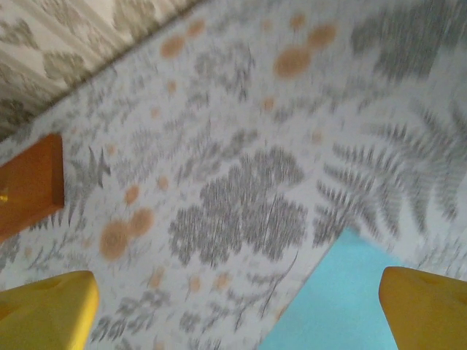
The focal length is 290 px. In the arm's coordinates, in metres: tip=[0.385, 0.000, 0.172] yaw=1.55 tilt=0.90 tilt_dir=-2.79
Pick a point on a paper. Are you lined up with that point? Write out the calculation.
Paper: at (334, 313)
Spot straight below the gripper: (320, 284)
Gap right in the picture ≈ 0.008 m
Gap up in the picture ≈ -0.022 m
Picture right, in the arm's axes = (cos(yaw), sin(yaw)) = (cos(1.55), sin(1.55)) = (0.021, 1.000)
Picture up, in the arm's axes = (-sin(yaw), cos(yaw)) = (-1.000, 0.021)
Move = gap right × picture right + gap up × picture up = 0.008 × (0.021, 1.000) + (-0.022) × (-1.000, 0.021) = (0.022, 0.008) m
New position = tip + move = (0.385, 0.000) + (0.022, 0.008) = (0.407, 0.008) m
Distance to move = √(0.022² + 0.008²) = 0.023 m
Lined up (within 0.02 m)? 0.023 ≥ 0.02, so no
